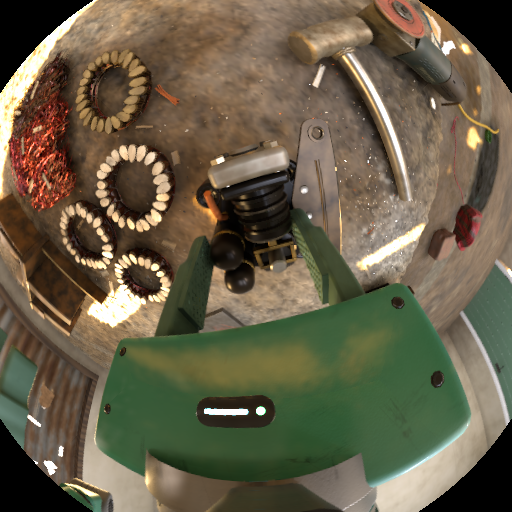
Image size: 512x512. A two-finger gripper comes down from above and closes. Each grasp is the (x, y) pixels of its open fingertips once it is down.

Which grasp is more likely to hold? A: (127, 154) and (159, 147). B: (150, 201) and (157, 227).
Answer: B

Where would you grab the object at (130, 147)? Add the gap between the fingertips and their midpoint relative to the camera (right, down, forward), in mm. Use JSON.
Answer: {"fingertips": [[120, 142], [130, 168]], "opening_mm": 42, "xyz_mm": [-172, -132, 170]}

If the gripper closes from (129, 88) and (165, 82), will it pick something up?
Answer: Yes

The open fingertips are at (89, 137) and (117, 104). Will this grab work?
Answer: Yes

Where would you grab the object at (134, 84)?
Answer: [[100, 136], [110, 104]]

